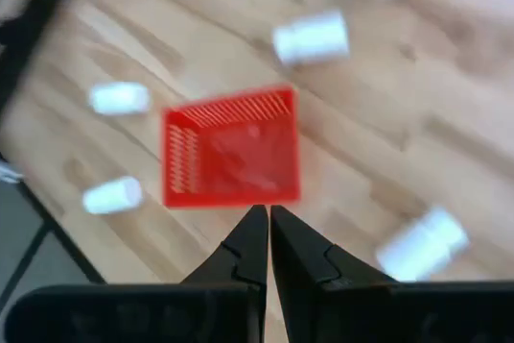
Is the gripper more to the left than the red basket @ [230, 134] is? Write 1 for yes and 0 for no.
=> 0
What forward advance puts the fingertips level with the red basket? Round it. Answer in a sentence.
=> Counting only the direction the gripper points, the red basket is ahead of the jaw tips by 27 cm.
